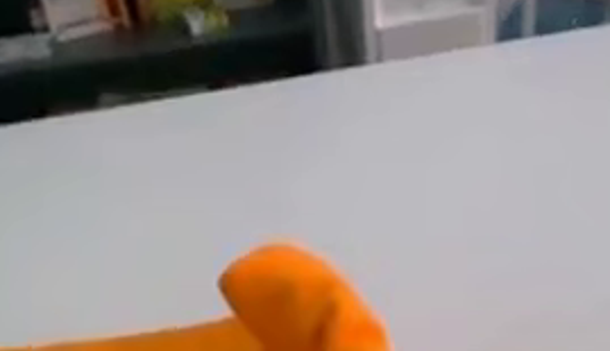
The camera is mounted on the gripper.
What's the depth to point [261, 3] in cm? A rough figure will do. The depth is 177 cm.
When you look at this photo, can you tell me which of the two, point [538, 91] or point [329, 243], is positioned farther away from the camera that took it? Looks like point [538, 91].
Of point [368, 227] and point [85, 69], which is a longer way from the camera? Point [85, 69] is deeper.
Camera-to-point [370, 7] range in cm? A rough figure will do. The depth is 156 cm.
What is the Euclidean distance between point [85, 69] and point [261, 3] in cm? A rough figure will do. 43 cm
